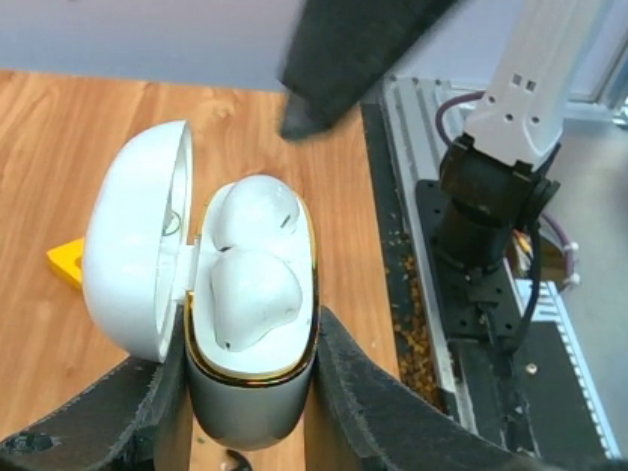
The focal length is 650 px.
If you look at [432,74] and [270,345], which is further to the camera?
[432,74]

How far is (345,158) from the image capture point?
0.727 m

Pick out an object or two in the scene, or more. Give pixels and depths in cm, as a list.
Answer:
- charging case (249, 399): 10.1 cm

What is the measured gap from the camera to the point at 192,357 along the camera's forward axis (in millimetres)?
103

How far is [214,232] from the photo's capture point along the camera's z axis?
0.397 feet

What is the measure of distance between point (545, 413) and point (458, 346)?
84 mm

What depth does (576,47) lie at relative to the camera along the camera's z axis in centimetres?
44.4

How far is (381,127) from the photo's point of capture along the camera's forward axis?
2.579ft

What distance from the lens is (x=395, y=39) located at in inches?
3.81

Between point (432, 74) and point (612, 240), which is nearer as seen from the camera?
point (612, 240)

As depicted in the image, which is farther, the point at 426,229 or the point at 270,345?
the point at 426,229

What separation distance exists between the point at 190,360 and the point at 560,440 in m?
0.475

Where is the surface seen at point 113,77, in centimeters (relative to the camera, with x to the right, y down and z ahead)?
(-24.4, -19.2, 77.2)

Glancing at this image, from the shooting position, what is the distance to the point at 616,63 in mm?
841

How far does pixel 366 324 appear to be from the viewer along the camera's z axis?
0.567 metres

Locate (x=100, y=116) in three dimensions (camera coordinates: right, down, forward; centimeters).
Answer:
(-24.2, -13.4, 71.7)

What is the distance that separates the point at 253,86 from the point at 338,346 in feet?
2.529

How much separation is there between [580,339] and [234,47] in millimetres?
517
